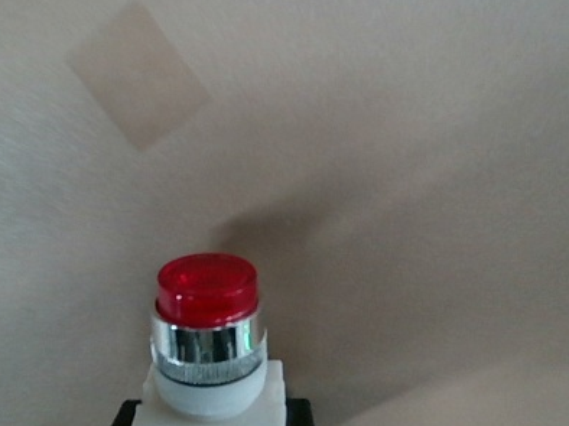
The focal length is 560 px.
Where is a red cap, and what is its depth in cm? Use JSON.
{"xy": [207, 292], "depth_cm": 12.5}
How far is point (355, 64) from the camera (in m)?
0.132
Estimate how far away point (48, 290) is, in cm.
15.4
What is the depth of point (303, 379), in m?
0.160
